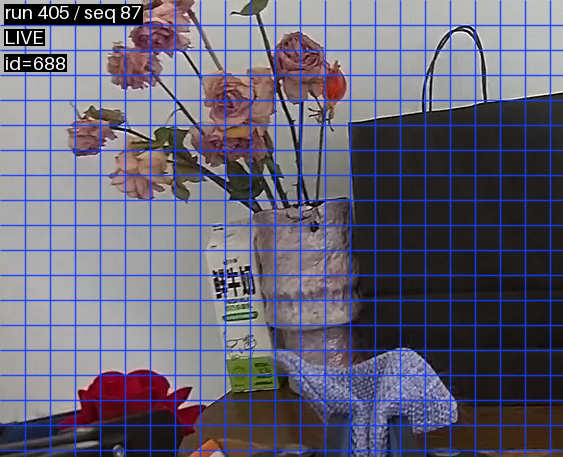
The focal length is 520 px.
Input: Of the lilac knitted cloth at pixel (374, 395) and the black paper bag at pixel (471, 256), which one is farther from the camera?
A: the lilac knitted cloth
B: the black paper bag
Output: B: the black paper bag
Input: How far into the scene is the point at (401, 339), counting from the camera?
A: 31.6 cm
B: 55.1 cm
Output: B: 55.1 cm
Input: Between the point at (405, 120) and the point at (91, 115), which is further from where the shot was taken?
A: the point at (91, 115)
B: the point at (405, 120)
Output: A: the point at (91, 115)
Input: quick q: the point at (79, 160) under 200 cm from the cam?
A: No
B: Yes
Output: B: Yes
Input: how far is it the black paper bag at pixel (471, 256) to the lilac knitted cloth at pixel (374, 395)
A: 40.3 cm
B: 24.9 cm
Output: A: 40.3 cm
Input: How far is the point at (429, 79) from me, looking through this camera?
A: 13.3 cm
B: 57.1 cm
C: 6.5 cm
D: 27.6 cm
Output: B: 57.1 cm
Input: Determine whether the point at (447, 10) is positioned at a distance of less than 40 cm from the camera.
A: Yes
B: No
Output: B: No
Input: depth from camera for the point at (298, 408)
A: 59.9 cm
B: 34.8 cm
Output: A: 59.9 cm
